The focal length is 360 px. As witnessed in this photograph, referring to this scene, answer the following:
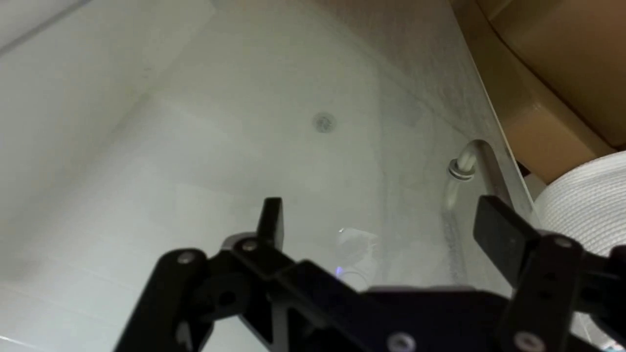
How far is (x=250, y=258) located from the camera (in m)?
0.109

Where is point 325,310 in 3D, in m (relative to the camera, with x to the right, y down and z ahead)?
(0.002, 0.030, 0.081)

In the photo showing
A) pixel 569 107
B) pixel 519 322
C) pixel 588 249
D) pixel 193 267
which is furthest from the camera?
pixel 569 107

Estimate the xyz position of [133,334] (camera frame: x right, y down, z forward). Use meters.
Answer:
(-0.041, 0.035, 0.080)

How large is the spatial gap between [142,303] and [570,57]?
3.178ft

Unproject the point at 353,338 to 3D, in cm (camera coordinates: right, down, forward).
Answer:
(0.8, 3.2, 7.1)

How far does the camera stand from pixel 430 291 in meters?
0.098

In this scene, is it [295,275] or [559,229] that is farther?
[559,229]

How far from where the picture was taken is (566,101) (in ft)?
2.794

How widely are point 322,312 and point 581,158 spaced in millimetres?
817

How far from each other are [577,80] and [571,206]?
32.3cm

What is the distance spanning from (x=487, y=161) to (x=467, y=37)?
744 mm

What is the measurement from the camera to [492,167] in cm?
35.8

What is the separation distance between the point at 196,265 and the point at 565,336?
0.300ft

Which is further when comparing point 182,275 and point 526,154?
point 526,154

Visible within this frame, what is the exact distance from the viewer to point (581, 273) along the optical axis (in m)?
0.099

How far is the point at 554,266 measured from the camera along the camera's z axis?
100 mm

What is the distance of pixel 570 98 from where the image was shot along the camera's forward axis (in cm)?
84.5

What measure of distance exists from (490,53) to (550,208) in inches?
14.94

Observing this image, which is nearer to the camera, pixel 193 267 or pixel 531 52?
pixel 193 267

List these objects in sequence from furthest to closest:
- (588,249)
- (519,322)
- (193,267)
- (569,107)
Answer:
(569,107) > (588,249) > (193,267) > (519,322)

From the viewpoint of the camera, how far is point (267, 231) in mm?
128

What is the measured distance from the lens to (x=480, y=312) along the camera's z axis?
8.9 cm
